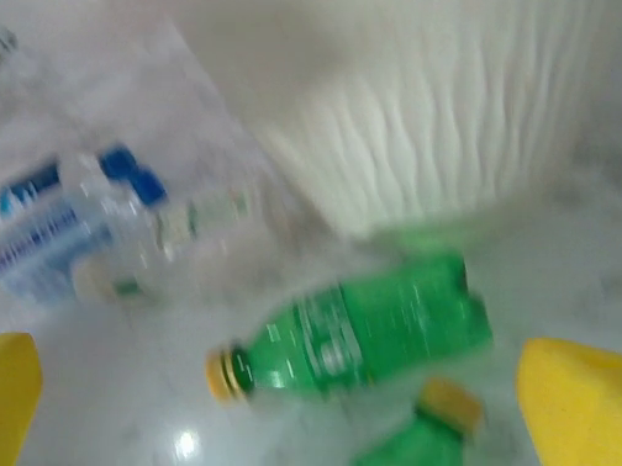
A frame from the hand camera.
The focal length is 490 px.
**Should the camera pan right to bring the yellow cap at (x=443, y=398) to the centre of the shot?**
yes

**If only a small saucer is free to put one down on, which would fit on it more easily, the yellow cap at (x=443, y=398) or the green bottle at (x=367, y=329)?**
the yellow cap

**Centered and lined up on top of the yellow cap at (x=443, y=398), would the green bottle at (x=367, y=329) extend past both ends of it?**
yes

